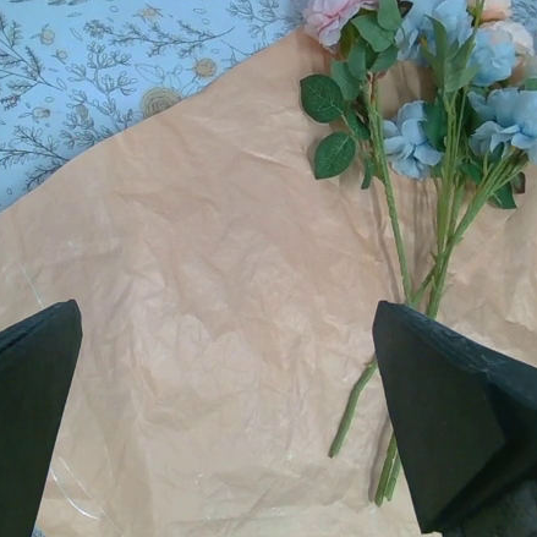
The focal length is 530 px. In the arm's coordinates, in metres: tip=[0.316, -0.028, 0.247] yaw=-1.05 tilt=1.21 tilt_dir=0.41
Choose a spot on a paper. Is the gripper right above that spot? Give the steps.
Paper: at (218, 256)
Spot straight below the gripper: (135, 379)
Error right in the picture ≈ 0.055 m
Error up in the picture ≈ 0.090 m
Picture right, in the arm's axes = (cos(yaw), sin(yaw)) = (cos(-1.05), sin(-1.05)) = (0.498, -0.867)
Picture up, in the arm's axes = (-sin(yaw), cos(yaw)) = (0.867, 0.498)
Move = error right × picture right + error up × picture up = 0.055 × (0.498, -0.867) + 0.090 × (0.867, 0.498) = (0.105, -0.003) m
New position = tip + move = (0.316, -0.028) + (0.105, -0.003) = (0.421, -0.031) m
Length of the move = √(0.105² + (-0.003)²) = 0.105 m
Lined up (within 0.02 m)? 0.105 ≥ 0.02, so no
